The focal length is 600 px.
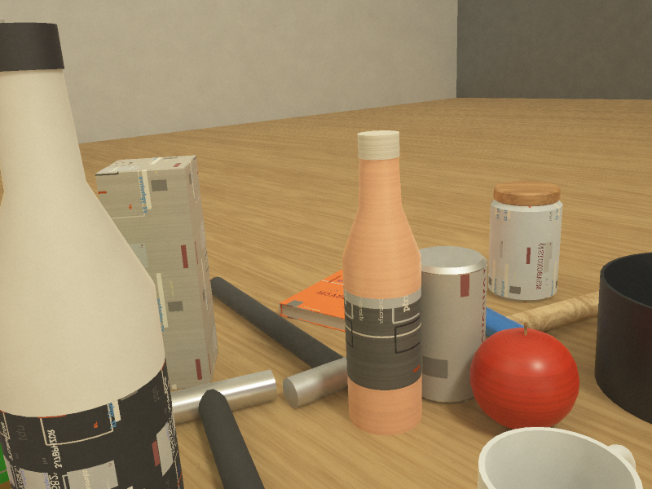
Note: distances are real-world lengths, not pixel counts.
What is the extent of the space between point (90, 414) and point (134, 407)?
0.062 ft

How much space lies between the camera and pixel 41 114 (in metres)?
0.232

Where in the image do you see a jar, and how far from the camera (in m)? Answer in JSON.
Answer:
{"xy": [525, 240], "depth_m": 0.674}

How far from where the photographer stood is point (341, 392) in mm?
531

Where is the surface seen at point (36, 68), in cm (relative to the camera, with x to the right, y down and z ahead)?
(-11.1, -6.7, 22.8)

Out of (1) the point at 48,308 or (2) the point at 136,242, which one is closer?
(1) the point at 48,308

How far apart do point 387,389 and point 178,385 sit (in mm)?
206

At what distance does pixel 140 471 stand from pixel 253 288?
52.6 centimetres

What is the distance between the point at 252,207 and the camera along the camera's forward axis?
1.248 metres

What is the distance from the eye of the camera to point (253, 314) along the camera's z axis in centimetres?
65.9

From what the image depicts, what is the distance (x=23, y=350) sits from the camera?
23.3 centimetres

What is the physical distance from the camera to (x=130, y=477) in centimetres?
26.2

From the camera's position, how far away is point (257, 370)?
57.8 cm

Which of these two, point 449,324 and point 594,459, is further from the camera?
point 449,324

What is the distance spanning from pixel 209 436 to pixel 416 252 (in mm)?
207

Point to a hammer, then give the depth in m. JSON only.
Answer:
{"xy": [223, 422], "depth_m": 0.451}

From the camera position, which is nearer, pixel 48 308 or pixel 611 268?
pixel 48 308

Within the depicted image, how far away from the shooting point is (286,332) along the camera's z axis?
0.602 metres

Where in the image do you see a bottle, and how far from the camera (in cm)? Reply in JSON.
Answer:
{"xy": [382, 297], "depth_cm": 43.3}

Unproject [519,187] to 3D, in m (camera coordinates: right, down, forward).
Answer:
(0.226, -0.067, 0.696)
